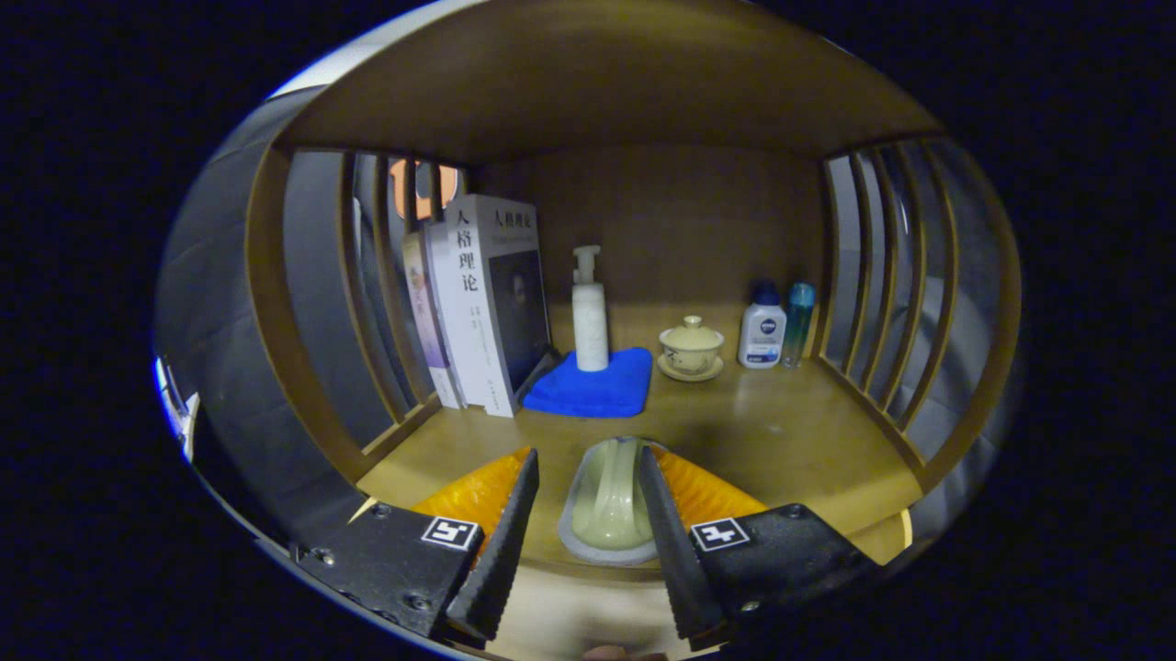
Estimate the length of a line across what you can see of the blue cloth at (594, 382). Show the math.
True size ~ 13.5 cm
Edge pixels: (536, 382), (650, 382)
Apparent size = 650 - 536 = 114 px
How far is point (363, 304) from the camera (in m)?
0.218
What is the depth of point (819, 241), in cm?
31.2
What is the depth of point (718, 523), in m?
0.066
